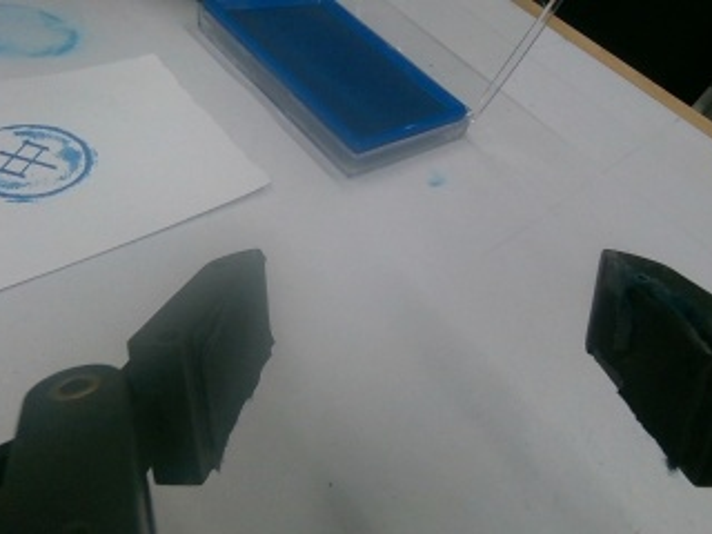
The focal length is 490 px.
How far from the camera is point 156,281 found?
0.17 meters

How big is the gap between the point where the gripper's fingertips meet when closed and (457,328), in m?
0.08

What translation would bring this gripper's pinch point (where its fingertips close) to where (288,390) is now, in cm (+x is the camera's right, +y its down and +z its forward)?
(-3.8, 3.3, 4.4)

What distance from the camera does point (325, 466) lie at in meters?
0.14

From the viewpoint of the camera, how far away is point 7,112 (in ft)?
0.66

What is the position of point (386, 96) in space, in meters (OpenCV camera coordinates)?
(0.016, -0.089, 0.252)

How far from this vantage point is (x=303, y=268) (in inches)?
7.39

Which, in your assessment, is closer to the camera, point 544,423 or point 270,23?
point 544,423

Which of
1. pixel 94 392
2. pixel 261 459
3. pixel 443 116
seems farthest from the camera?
pixel 443 116

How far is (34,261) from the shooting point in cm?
16.4

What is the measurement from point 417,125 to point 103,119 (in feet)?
0.46

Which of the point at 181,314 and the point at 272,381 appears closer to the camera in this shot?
the point at 181,314

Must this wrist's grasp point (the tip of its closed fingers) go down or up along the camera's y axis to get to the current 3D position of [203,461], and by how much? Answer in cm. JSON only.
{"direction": "down", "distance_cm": 2.2}

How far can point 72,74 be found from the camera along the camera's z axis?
0.23 meters

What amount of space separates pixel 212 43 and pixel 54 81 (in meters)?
0.08

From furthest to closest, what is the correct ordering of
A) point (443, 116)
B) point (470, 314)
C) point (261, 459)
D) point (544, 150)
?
point (544, 150), point (443, 116), point (470, 314), point (261, 459)

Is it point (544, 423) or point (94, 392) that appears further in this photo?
point (544, 423)

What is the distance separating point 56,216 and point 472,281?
159 mm

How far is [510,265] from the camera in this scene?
0.22m

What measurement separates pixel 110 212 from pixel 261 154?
0.07 m

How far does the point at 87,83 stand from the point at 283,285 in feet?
0.45

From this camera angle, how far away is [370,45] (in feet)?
0.92

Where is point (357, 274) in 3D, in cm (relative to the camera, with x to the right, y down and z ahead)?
(0.1, 0.3, 19.2)

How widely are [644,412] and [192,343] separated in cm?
7.5

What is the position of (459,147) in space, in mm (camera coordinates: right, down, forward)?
(58, -66, 266)

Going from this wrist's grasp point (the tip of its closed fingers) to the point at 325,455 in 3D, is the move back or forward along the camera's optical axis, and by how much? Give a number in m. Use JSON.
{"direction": "forward", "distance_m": 0.034}

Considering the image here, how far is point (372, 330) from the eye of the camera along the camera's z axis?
0.18 meters
